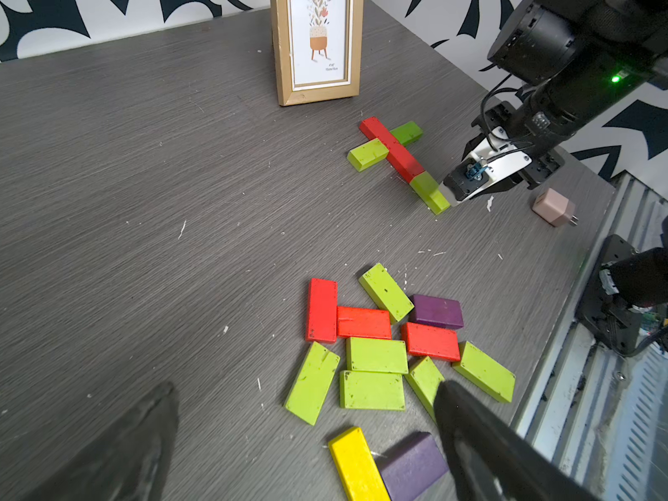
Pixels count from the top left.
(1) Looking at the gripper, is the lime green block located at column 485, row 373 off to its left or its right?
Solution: To line up with the lime green block located at column 485, row 373, the gripper must shift right.
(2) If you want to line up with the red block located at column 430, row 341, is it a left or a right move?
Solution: In the photo, the red block located at column 430, row 341 is found to the right of the gripper.
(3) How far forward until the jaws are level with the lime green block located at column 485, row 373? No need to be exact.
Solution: In the gripper's forward direction, the gap from the tips to the lime green block located at column 485, row 373 measures 138 mm.
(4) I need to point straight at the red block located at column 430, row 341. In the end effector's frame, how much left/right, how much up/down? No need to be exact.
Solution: The alignment correction needed for the red block located at column 430, row 341 in the tool frame is 133 mm right and 132 mm down.
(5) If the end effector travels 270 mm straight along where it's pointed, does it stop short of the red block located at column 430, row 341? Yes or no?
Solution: No
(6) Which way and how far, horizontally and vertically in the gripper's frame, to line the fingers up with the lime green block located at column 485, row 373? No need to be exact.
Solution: The sideways and vertical offset from the gripper's axis to the lime green block located at column 485, row 373 is 190 mm right and 158 mm down.
